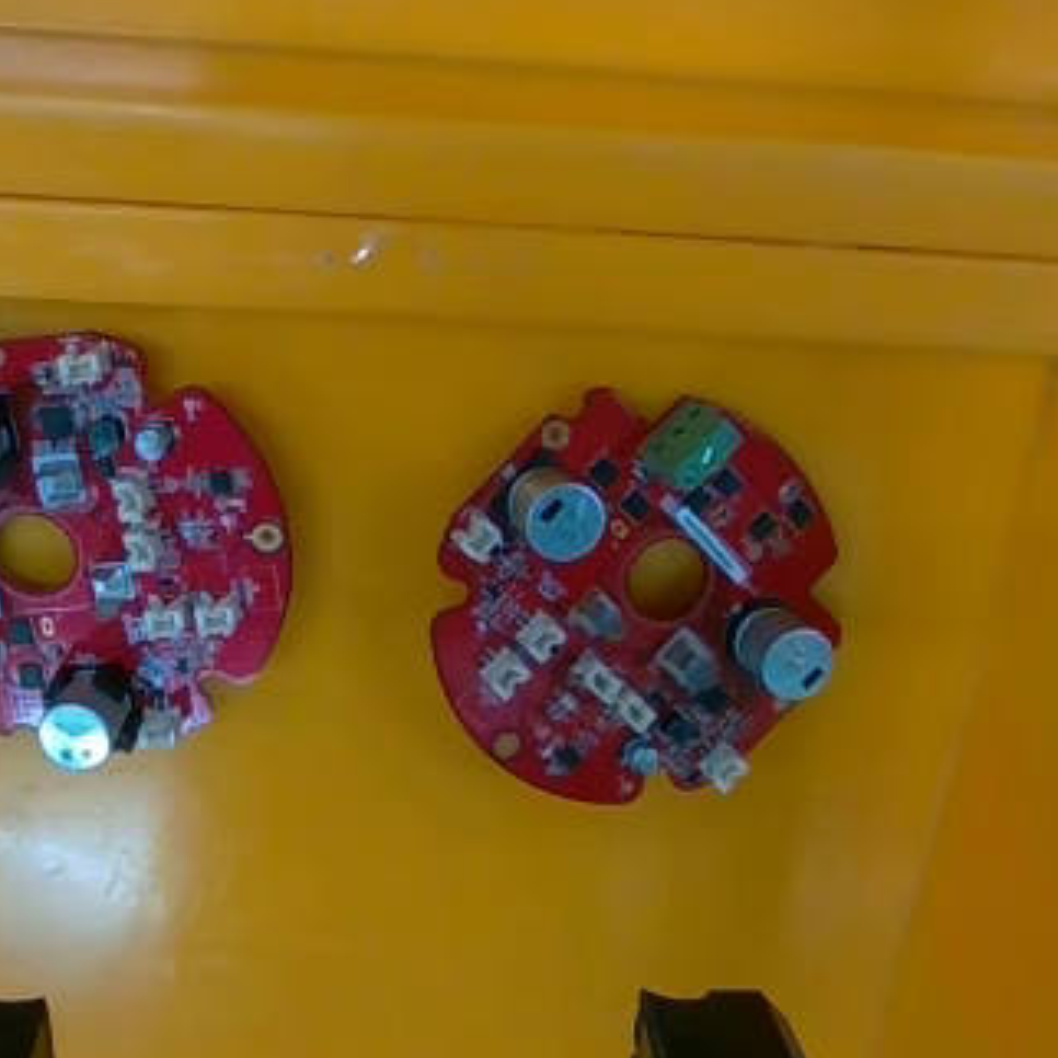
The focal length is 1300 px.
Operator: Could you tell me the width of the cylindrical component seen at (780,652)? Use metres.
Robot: Around 0.021 metres across.
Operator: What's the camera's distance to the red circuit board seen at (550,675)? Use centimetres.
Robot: The depth is 27.7 centimetres.
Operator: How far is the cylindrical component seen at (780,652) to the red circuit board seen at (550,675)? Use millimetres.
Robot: ~48 millimetres
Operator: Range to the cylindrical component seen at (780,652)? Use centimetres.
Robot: About 26.8 centimetres from the camera.
